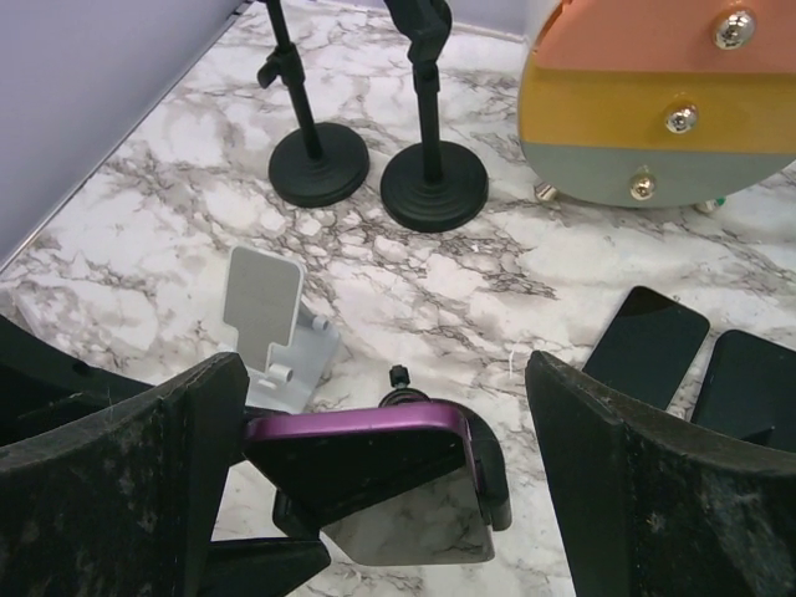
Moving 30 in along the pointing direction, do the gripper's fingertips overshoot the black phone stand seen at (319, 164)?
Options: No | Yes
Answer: Yes
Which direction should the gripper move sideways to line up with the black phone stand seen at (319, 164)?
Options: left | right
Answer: left
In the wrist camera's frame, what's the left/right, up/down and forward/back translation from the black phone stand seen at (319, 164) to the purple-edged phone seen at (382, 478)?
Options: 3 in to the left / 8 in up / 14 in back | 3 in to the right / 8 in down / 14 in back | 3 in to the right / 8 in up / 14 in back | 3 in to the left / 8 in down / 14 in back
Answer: 3 in to the right / 8 in down / 14 in back
